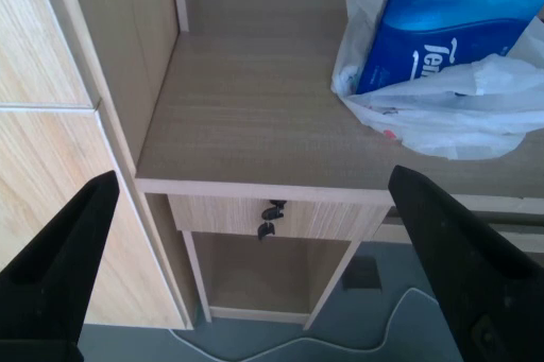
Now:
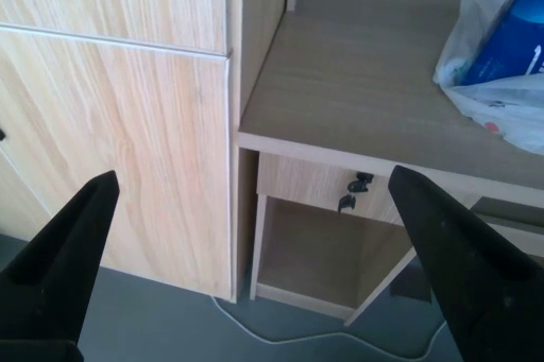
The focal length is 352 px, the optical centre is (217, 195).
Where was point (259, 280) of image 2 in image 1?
[211, 304]
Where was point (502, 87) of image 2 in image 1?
[391, 94]
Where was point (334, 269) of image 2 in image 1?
[283, 277]
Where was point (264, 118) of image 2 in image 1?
[163, 158]
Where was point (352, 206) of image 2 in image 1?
[272, 232]
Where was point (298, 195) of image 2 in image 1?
[218, 227]
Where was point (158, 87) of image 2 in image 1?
[32, 146]
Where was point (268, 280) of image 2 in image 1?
[219, 302]
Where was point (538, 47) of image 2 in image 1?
[415, 52]
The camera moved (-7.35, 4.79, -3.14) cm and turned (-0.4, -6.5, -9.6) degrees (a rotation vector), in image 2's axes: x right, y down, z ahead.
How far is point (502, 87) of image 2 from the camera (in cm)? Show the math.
Match in image 1: (391, 94)
Lens distortion: small
Corrected for the turn = (391, 94) rotated by (0.4, 6.5, 9.6) degrees = (460, 120)
Disparity in x = 460 − 502 = -42 px
Pixels from centre = 460 − 217 = 243 px
Depth = (focal length × move right − pixels from centre × move ahead) ÷ disparity = (352 × (-7.35) − 243 × (-3.14)) ÷ (-42) = (-2587.2 − (-763.02)) ÷ (-42) = -1824.18 ÷ (-42) = 43.4 cm
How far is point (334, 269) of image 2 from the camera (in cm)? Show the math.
Match in image 1: (283, 277)
Lens distortion: small
Corrected for the turn = (283, 277) rotated by (0.4, 6.5, 9.6) degrees = (310, 290)
Disparity in x = 310 − 334 = -24 px
Pixels from centre = 310 − 217 = 93 px
Depth = (focal length × move right − pixels from centre × move ahead) ÷ disparity = (352 × (-7.35) − 93 × (-3.14)) ÷ (-24) = (-2587.2 − (-292.02)) ÷ (-24) = -2295.18 ÷ (-24) = 95.6 cm
